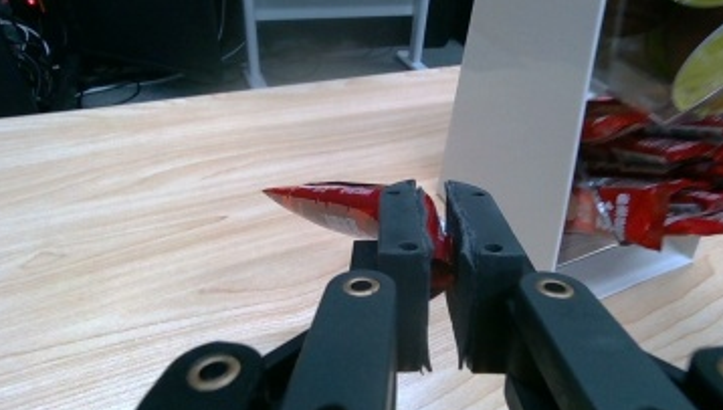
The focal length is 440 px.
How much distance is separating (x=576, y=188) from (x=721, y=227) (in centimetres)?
6.0

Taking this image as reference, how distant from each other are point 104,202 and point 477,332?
298 mm

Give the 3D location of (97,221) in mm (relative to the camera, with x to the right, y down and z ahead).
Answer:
(-169, 10, 292)

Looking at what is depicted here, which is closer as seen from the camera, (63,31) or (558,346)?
(558,346)

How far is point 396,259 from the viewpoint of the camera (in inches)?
3.16

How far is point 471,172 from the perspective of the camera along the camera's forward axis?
28.2 centimetres

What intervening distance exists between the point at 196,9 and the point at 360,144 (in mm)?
1306

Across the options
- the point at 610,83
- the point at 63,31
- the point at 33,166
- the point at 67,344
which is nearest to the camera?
the point at 610,83

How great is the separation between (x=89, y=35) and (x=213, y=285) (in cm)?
171.7

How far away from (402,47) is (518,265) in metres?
2.229

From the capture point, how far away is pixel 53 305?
24.3cm

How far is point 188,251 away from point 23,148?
0.592 ft

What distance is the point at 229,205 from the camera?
311 mm

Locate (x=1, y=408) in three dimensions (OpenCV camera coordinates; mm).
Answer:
(-157, 89, 203)

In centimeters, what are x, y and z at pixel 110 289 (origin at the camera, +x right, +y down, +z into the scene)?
(-13.9, 4.7, 25.2)

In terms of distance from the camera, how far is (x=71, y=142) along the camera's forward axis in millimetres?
355

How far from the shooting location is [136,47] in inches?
62.05

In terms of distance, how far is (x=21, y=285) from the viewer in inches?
9.92

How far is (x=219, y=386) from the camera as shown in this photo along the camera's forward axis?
56 millimetres

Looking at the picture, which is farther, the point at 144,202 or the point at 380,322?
the point at 144,202

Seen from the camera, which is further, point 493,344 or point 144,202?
point 144,202

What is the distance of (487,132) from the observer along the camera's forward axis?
0.843 feet

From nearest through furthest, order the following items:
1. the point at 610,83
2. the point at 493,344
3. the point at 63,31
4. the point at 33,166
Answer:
1. the point at 493,344
2. the point at 610,83
3. the point at 33,166
4. the point at 63,31
